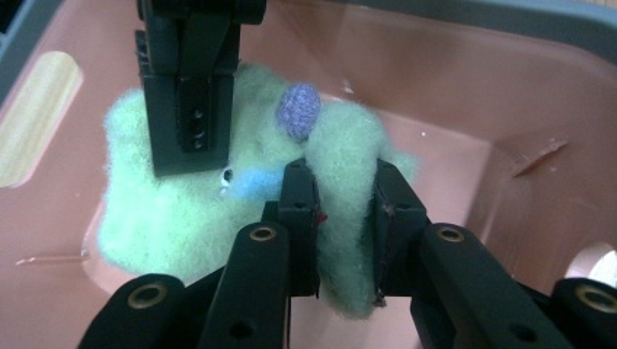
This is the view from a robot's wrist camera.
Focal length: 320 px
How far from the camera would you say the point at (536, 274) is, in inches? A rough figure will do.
Maybe 5in.

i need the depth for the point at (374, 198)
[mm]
Roughly 87mm from the viewpoint.

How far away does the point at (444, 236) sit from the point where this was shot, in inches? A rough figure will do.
The camera is 3in from the point at (444, 236).

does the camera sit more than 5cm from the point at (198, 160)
Yes.

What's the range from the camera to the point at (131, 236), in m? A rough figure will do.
Its depth is about 0.09m.

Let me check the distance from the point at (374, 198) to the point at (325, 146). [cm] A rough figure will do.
About 2cm apart.

